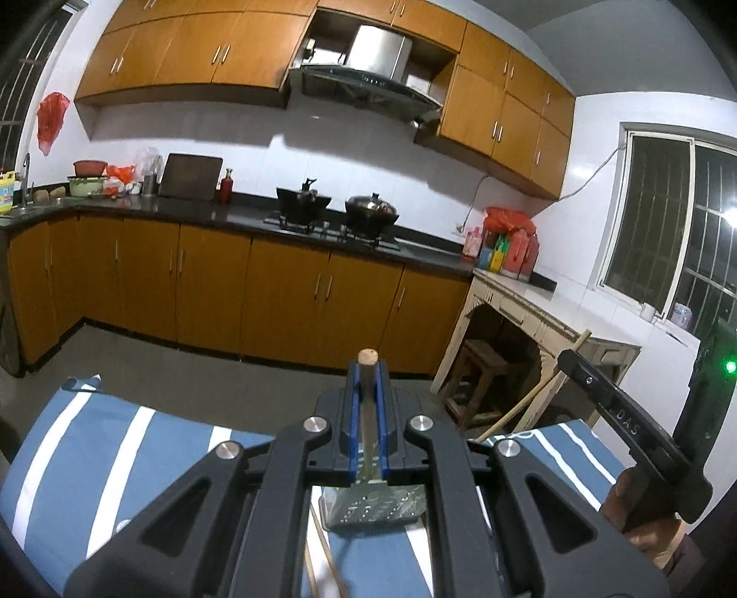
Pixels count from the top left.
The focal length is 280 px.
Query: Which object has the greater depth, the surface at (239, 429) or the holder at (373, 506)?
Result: The surface at (239, 429)
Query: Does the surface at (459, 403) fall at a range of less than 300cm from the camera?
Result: Yes
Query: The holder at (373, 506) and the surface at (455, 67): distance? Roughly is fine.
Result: Approximately 196cm
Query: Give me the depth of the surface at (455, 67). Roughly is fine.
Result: Approximately 121cm
